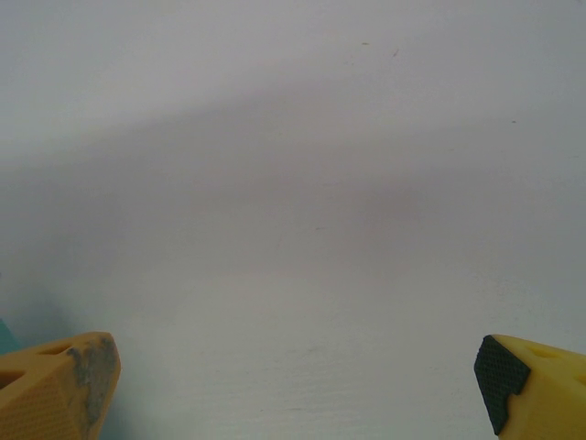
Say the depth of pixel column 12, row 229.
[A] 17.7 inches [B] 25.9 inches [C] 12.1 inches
C

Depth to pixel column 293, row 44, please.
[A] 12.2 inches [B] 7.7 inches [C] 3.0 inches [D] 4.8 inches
A

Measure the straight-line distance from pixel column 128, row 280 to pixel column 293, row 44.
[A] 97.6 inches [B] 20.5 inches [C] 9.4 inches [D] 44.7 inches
C

